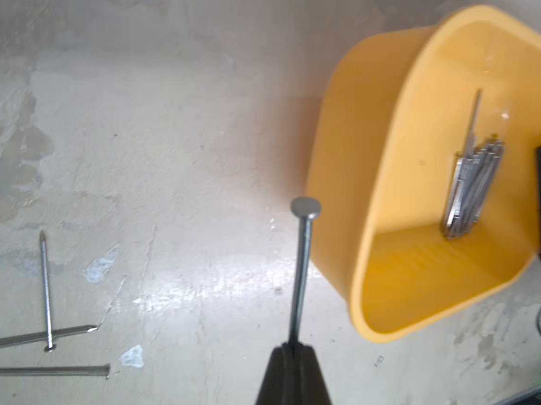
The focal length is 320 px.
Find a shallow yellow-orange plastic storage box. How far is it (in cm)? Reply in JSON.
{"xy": [409, 77], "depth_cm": 13.0}
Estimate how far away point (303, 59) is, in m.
0.234
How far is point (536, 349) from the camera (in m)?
0.398
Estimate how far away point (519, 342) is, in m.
0.384
